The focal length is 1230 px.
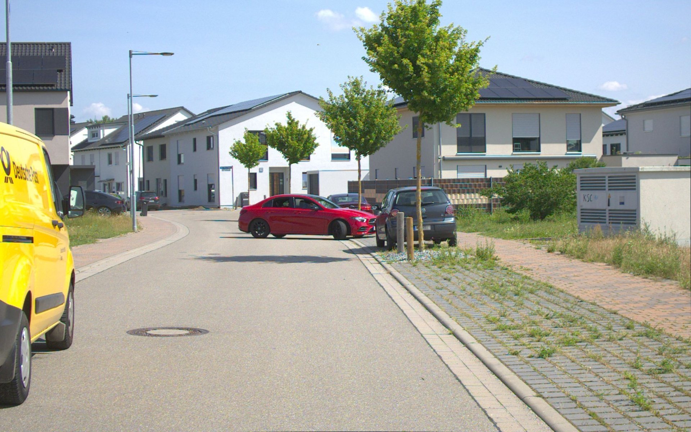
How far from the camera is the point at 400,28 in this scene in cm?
2528

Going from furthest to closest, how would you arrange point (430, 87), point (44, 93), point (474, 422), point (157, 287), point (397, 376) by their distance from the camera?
point (44, 93), point (430, 87), point (157, 287), point (397, 376), point (474, 422)

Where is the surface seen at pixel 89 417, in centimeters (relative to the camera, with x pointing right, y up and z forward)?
(-170, -137, 826)

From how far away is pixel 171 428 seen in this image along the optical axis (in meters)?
7.93

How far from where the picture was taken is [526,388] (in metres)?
9.44

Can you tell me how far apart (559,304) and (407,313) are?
1.89 metres

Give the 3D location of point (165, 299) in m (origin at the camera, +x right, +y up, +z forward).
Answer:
(-2.38, -1.17, 16.52)

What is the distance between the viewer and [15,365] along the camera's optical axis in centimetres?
819

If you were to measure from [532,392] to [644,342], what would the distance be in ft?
9.22

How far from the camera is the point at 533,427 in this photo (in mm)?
8048

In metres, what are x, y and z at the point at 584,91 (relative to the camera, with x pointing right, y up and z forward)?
(13.30, 6.55, 68.03)

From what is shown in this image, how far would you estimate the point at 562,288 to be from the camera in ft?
56.5

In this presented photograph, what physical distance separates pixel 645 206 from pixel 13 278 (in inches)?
889

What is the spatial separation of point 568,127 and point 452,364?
188ft

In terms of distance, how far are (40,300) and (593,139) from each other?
60.8 m

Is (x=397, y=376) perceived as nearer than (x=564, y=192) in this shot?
Yes

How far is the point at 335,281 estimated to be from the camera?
65.8ft

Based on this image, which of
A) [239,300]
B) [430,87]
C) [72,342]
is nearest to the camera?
[72,342]

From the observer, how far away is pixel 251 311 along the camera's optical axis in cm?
1510

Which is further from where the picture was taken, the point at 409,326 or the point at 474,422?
the point at 409,326

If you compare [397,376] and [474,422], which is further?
[397,376]

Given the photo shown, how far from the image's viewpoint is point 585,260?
2240 centimetres

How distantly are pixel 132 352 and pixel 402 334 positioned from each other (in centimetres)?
295
